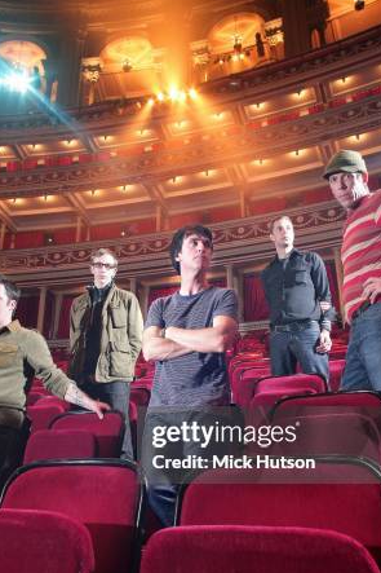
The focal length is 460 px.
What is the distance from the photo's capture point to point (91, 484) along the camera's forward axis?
1.09 metres

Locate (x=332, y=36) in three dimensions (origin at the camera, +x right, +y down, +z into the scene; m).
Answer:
(3.37, -5.88, 11.15)

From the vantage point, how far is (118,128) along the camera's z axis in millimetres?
10261

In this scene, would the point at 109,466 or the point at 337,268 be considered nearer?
the point at 109,466

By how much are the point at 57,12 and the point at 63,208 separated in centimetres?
572

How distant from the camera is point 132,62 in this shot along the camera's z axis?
1258 cm

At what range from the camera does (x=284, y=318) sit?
2.49 metres

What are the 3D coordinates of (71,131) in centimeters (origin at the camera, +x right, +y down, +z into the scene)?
(-260, -338, 1031)

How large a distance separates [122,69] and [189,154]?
436 cm

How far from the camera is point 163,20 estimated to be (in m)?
12.5

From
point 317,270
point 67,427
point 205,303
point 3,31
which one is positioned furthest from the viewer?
point 3,31

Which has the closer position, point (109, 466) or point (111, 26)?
point (109, 466)

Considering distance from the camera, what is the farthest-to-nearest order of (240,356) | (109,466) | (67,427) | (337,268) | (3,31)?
(3,31)
(337,268)
(240,356)
(67,427)
(109,466)

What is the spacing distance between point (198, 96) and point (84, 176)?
9.79 ft

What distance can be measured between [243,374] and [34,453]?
192cm

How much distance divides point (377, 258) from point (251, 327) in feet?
23.6

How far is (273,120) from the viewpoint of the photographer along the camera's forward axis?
977 cm

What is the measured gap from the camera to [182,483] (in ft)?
3.15

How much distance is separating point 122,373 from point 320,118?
26.5ft

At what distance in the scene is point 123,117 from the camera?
10.2 meters

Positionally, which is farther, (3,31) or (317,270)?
(3,31)

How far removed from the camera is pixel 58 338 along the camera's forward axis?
10.2 m

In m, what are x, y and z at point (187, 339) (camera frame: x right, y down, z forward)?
(-0.01, 0.16, 1.38)
